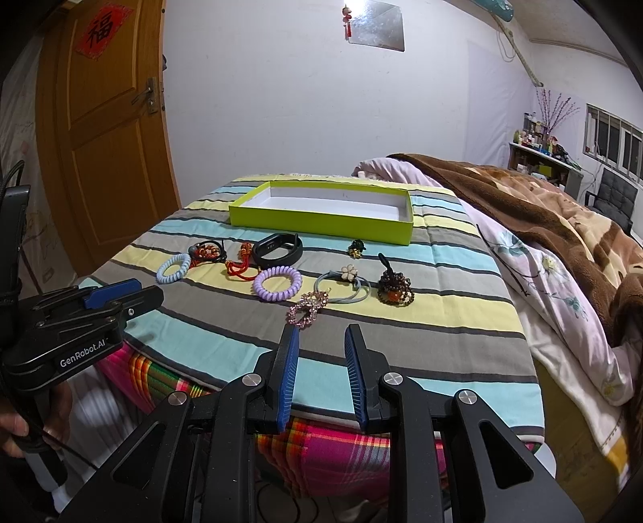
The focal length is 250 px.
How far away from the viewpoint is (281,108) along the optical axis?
3.900 feet

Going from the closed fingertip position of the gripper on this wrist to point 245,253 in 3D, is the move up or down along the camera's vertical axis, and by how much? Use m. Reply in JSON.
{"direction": "up", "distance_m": 0.058}

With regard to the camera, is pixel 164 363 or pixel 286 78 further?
pixel 286 78

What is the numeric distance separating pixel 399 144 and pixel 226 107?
1.126m

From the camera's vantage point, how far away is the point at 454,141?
1.505 metres

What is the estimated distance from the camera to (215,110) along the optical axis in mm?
1100

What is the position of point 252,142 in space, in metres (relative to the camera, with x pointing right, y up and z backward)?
(-0.391, 0.746, -1.269)

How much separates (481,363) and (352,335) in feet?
0.458

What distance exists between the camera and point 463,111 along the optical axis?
136.7 centimetres

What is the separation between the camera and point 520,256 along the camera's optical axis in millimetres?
375

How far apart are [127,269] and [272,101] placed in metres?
1.290

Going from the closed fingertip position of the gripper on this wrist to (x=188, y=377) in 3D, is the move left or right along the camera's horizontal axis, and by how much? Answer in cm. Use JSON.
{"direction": "left", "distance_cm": 10.2}

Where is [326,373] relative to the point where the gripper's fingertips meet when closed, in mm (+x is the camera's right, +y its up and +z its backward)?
(4, -38, -40)

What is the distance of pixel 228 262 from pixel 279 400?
0.753 feet

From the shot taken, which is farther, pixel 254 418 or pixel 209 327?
pixel 209 327

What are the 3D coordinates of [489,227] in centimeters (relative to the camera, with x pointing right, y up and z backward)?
(38.3, 9.8, -45.6)

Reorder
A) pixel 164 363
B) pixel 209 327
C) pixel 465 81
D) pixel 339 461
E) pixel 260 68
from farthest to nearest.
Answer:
1. pixel 465 81
2. pixel 260 68
3. pixel 209 327
4. pixel 164 363
5. pixel 339 461

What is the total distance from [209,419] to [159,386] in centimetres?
14.4

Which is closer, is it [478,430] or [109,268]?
[478,430]

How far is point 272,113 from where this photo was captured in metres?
1.196

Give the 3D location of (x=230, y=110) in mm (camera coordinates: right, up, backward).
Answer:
(-505, 911, -1127)

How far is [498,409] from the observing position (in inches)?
4.94

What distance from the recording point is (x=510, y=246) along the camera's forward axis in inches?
15.93

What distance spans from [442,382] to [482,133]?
7.277ft

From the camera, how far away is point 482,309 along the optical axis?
0.694 ft

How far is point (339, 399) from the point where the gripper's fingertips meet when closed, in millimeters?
55

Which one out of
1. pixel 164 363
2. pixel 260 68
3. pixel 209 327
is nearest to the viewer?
pixel 164 363
